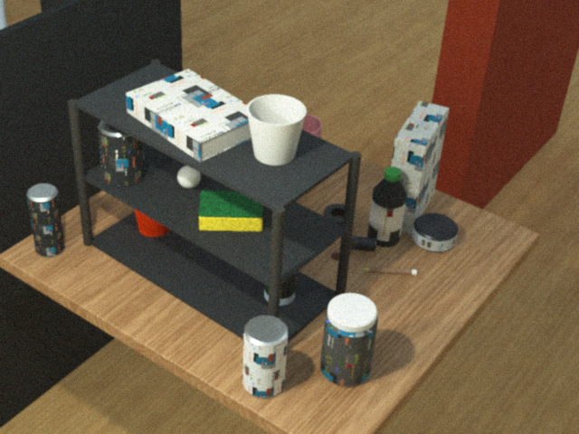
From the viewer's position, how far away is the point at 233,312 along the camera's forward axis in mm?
1583

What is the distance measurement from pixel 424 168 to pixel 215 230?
436mm

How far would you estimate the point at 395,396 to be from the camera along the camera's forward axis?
1.460m

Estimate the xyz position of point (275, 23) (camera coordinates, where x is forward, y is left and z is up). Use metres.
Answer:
(3.956, 0.060, 0.827)

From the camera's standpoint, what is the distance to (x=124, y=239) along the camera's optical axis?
1724 millimetres

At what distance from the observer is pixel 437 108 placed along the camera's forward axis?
69.80 inches

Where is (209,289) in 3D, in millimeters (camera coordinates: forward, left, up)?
(1625, 141, -128)

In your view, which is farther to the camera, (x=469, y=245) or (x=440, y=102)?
(x=440, y=102)

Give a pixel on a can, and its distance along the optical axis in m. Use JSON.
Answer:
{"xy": [264, 356], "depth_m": 1.383}

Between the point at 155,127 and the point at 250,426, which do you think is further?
the point at 250,426

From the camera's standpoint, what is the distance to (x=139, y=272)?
165.4 centimetres

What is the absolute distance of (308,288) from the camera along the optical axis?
163.9 centimetres

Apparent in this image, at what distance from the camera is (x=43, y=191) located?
1.619 meters

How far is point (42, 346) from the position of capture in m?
2.198

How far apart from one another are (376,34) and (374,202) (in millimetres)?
2344

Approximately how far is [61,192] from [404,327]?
2.840 ft

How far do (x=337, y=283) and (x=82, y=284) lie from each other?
45.0cm

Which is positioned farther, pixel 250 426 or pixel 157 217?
pixel 250 426

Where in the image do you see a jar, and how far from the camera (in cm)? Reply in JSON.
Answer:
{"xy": [348, 339], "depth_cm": 140.2}
